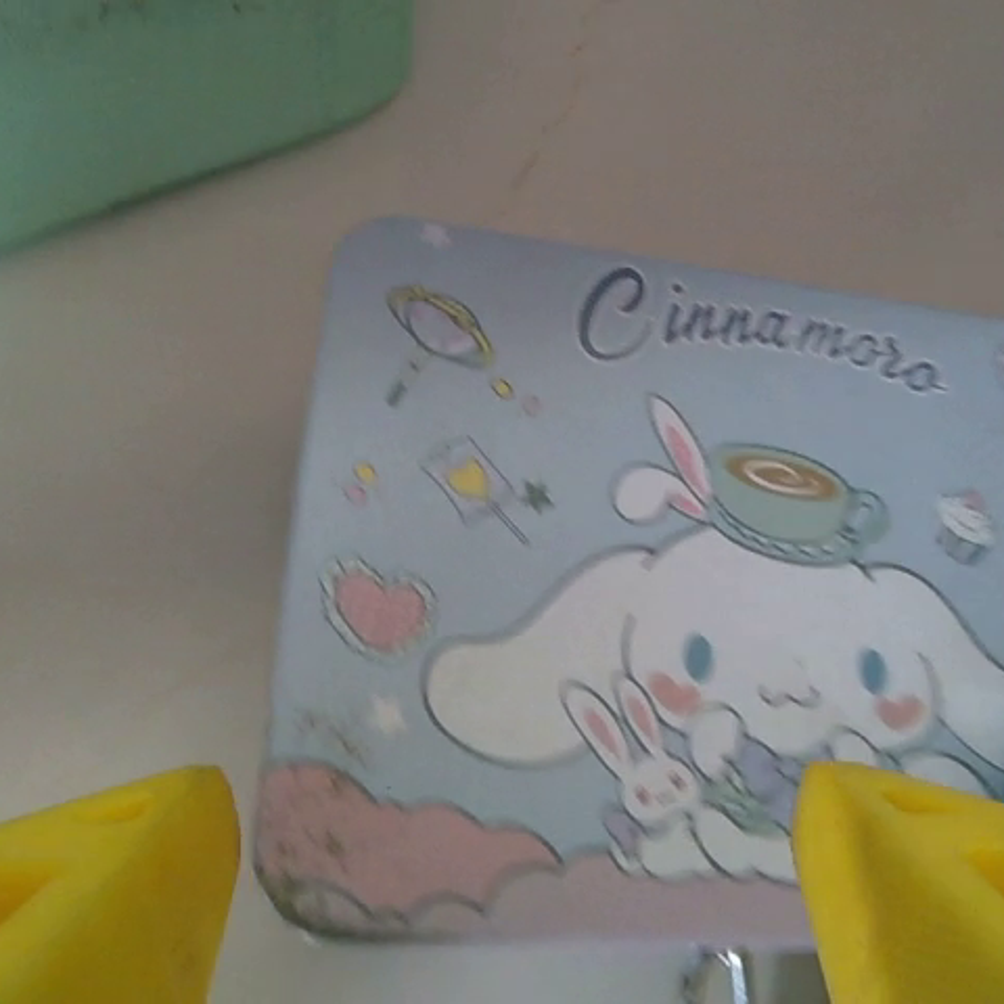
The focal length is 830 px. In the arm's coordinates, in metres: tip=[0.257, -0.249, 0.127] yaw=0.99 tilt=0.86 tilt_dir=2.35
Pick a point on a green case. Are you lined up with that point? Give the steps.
Green case: pixel (84, 107)
Going straight down, the gripper lands at: (456, 815)
Offset right in the picture ≈ -0.087 m
Offset up in the picture ≈ 0.156 m
Picture right, in the arm's axes = (cos(yaw), sin(yaw)) = (cos(0.99), sin(0.99)) = (0.549, 0.836)
Picture up, in the arm's axes = (-sin(yaw), cos(yaw)) = (-0.836, 0.549)
Move = offset right · picture right + offset up · picture up = -0.087 · (0.549, 0.836) + 0.156 · (-0.836, 0.549) = (-0.178, 0.013) m
Target = tip + move = (0.257, -0.249) + (-0.178, 0.013) = (0.079, -0.236) m
Length of the move = √((-0.178)² + 0.013²) = 0.178 m
Lined up (within 0.02 m)? 0.178 ≥ 0.02, so no
